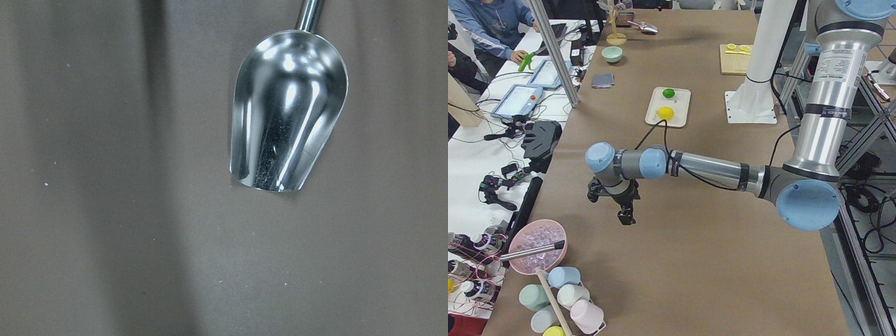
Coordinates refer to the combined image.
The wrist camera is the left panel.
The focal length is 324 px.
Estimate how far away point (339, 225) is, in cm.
33.0
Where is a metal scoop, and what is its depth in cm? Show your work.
Pixel: (287, 136)
Endpoints: (235, 85), (344, 103)
Apparent size = √((344 − 235)² + (103 − 85)²) = 110 px
Actual size ≈ 10.0 cm
Depth = focal length × actual size ÷ apparent size = 324 × 10.0 ÷ 110 = 29.5 cm
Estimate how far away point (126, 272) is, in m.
0.33
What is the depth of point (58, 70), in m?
0.31
